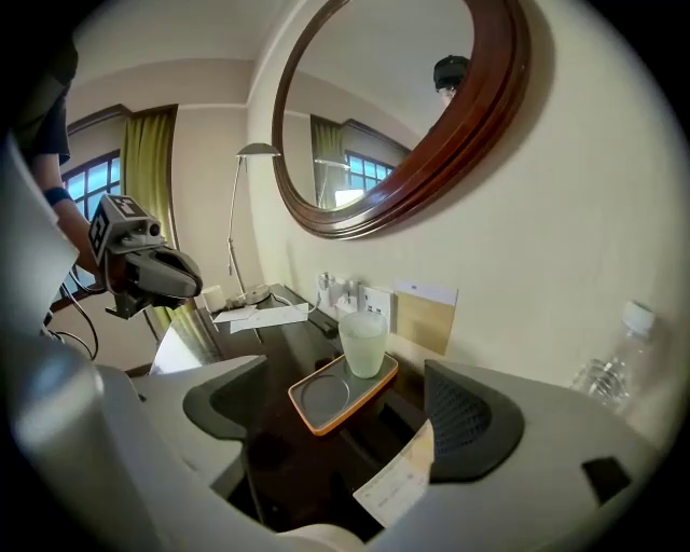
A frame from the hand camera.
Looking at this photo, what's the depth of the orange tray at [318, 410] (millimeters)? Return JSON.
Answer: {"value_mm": 205}
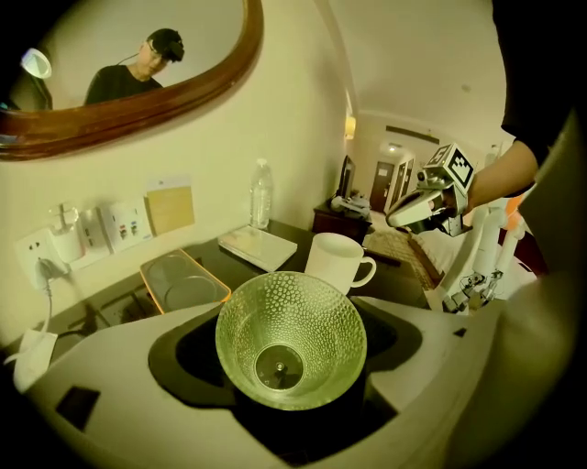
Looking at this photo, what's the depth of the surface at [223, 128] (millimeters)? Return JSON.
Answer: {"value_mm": 298}
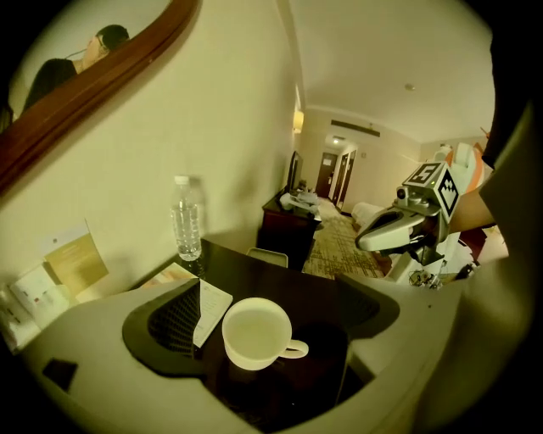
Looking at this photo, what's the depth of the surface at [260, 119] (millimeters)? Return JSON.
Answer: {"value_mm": 678}
